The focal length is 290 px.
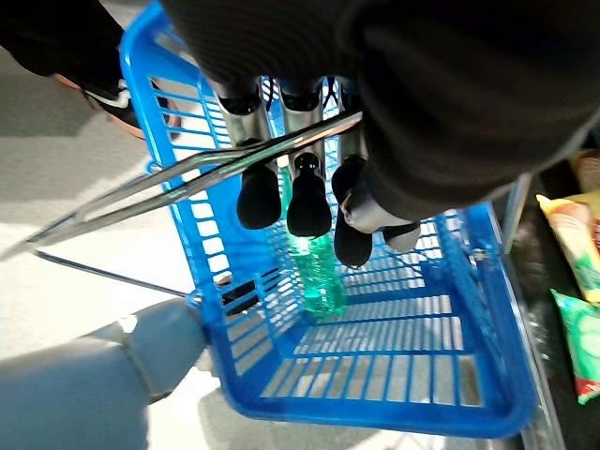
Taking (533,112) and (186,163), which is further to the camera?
(186,163)

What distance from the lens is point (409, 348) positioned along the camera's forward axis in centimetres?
32.3

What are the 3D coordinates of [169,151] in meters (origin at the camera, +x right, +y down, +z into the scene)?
(-0.137, -0.090, 0.294)

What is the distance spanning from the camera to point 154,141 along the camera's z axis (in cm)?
28.5

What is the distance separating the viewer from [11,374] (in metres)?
0.15

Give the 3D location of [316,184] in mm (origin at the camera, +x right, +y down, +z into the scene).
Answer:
(5, -27, 135)

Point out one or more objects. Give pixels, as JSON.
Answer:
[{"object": "green bottle", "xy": [318, 277]}]

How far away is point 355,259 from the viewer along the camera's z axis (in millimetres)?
127

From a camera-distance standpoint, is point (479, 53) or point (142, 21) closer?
point (479, 53)

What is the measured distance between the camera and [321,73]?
73 mm

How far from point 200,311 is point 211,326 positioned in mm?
19

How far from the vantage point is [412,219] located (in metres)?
0.09

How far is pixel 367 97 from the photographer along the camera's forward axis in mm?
63

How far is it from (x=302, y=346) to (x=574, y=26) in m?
0.40

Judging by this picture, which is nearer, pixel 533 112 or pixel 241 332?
pixel 533 112

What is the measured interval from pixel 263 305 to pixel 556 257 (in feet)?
1.74

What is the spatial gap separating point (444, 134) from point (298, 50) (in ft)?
0.12

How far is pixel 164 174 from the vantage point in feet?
0.41
